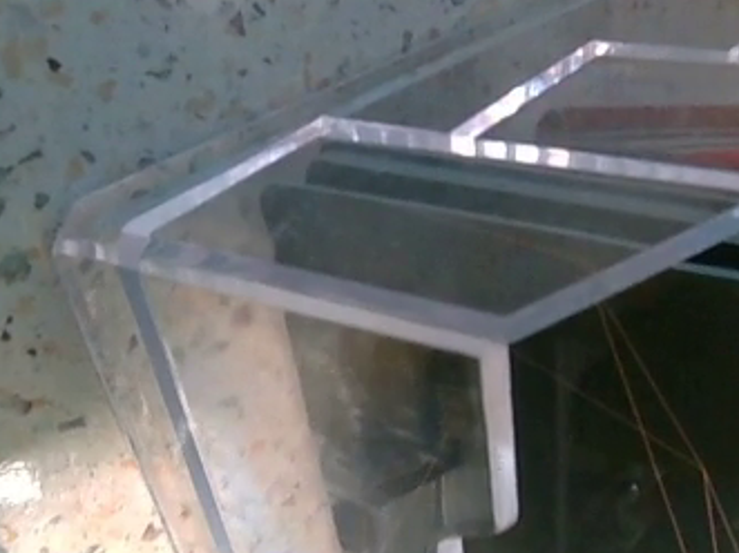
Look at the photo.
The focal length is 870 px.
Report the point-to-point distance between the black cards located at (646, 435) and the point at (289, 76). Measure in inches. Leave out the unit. 2.2
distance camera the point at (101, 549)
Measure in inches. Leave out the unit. 4.3
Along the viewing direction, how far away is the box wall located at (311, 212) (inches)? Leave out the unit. 3.4
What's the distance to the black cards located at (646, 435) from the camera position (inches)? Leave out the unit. 3.6
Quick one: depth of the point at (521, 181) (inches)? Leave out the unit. 3.4
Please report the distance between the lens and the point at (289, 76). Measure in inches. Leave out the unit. 4.0
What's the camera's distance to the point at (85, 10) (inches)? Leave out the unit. 3.3
